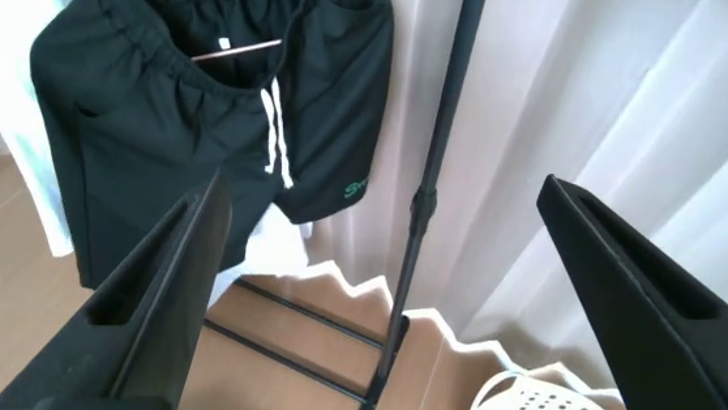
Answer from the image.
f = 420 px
distance from camera to the surface at (615, 183) ... 66 cm.
distance from camera to the surface at (500, 189) ... 81 cm.
distance from camera to the surface at (247, 159) ... 59 cm.
distance from camera to the surface at (278, 82) ... 51 cm.
